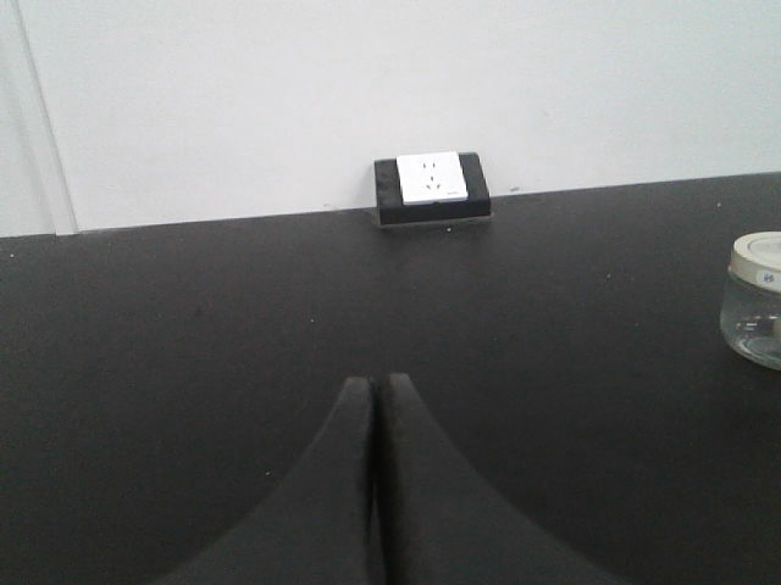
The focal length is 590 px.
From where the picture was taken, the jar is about 16 inches away.
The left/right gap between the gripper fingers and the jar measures 10 inches to the right.
